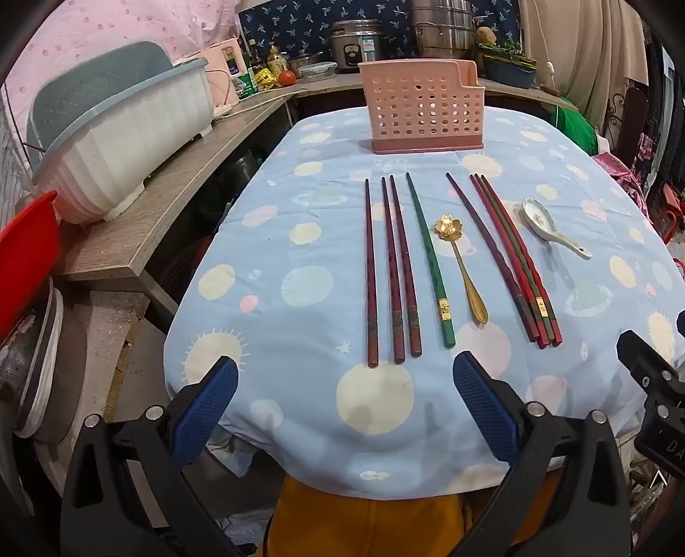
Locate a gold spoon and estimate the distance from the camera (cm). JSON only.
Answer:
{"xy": [463, 270], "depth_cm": 21.1}

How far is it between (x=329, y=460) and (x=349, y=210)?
0.246 m

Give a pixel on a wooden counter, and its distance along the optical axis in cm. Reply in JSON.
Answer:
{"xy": [163, 206], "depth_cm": 26.4}

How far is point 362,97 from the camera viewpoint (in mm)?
759

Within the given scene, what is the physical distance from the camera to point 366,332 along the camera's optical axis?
0.635ft

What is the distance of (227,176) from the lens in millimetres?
631

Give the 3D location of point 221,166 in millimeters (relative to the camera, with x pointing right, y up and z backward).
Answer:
(-338, 308, -630)

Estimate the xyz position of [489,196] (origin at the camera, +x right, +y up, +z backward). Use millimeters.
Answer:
(172, 95, -266)

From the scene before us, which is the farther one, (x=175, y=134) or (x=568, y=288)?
(x=175, y=134)

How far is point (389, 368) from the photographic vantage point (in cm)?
17.2

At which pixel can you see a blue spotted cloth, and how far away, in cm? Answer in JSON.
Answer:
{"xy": [300, 240], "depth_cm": 27.1}

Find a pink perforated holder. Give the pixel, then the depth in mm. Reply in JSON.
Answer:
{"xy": [424, 107], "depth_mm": 305}

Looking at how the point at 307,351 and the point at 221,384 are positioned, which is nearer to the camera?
the point at 221,384

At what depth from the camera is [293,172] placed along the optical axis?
377 millimetres

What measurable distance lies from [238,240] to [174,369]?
165 mm

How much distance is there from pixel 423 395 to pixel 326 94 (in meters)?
0.933

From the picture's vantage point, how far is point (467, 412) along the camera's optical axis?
0.462 ft

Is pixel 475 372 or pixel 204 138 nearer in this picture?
pixel 475 372

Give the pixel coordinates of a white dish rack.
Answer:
[120,142]

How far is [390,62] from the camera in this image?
257 millimetres

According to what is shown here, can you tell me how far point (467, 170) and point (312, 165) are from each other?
231 millimetres

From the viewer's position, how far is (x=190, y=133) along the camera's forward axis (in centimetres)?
40.6

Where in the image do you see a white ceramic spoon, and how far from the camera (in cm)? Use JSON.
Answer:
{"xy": [552, 232], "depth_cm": 21.1}
